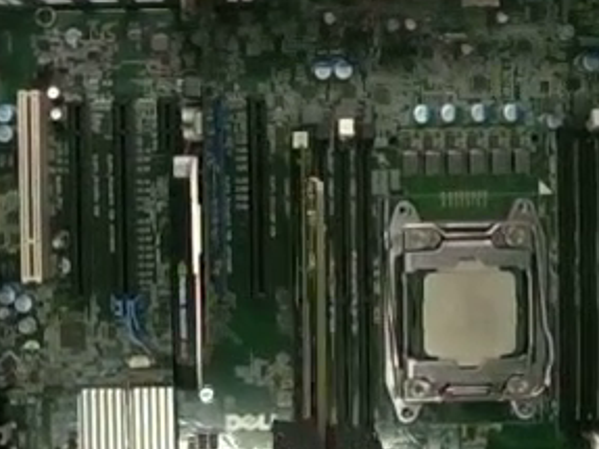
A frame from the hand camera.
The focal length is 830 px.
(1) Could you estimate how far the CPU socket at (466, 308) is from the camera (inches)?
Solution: 15.2 in
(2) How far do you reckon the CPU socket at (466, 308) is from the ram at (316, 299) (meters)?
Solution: 0.069 m
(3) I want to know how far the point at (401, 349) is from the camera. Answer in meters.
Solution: 0.389 m
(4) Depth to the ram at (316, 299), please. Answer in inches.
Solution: 15.2 in
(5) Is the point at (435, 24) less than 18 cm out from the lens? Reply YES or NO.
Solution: NO
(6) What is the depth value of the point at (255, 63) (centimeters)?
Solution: 37.7 cm
